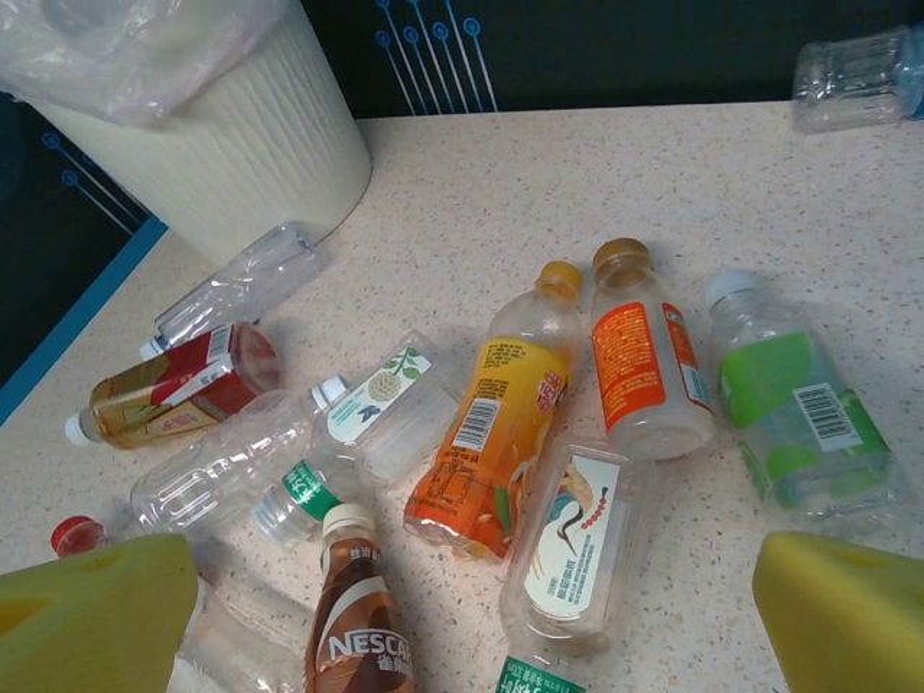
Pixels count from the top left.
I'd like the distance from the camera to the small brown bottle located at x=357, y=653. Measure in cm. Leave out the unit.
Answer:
27.7
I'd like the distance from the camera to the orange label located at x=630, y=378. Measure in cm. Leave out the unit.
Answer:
30.8
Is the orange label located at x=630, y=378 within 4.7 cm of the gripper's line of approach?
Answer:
No.
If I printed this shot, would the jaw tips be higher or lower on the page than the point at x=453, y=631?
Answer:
Higher.
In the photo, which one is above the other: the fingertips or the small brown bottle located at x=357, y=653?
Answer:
The fingertips.
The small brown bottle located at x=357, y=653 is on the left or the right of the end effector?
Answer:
left
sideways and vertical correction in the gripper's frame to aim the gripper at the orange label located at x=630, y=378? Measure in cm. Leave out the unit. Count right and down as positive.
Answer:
[8.8, 7.7]
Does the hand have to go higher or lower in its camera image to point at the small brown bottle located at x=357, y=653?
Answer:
down
